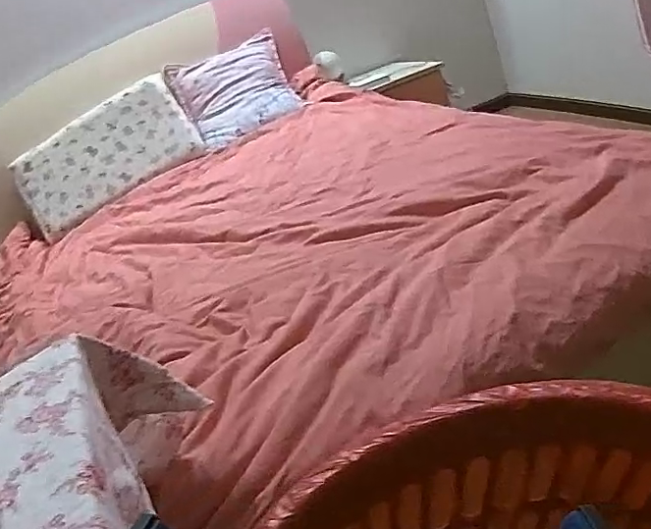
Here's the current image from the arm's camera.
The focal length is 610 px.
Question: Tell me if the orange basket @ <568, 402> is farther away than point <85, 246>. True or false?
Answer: false

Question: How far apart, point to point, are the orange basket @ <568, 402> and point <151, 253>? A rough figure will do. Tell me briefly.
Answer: From the orange basket @ <568, 402> to point <151, 253> it is 1.3 meters.

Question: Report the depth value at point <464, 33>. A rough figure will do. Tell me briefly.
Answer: Judging by eye, point <464, 33> is 2.9 meters from the camera.

